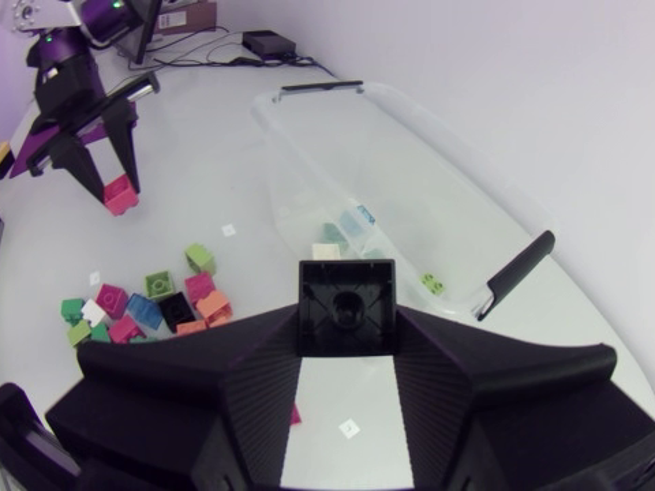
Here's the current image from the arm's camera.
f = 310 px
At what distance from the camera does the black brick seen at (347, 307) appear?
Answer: 3.8 inches
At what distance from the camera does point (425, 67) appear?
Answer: 22.5 inches
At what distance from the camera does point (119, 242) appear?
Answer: 14.0 inches
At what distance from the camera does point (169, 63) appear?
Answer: 30.6 inches
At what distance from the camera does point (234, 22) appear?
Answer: 53.9 inches
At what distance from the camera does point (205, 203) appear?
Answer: 16.7 inches
